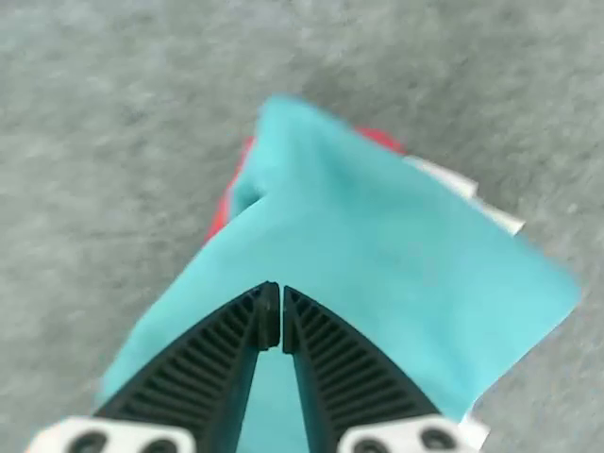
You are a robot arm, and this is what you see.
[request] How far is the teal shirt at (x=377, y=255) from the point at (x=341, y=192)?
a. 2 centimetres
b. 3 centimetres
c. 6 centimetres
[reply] b
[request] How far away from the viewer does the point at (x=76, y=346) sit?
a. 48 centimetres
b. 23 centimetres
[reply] b
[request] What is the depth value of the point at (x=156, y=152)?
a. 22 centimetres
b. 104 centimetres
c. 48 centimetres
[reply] a
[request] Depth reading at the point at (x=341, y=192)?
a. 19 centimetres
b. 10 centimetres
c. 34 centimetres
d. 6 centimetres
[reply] a
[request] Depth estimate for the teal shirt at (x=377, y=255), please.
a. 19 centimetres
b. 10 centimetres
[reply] a
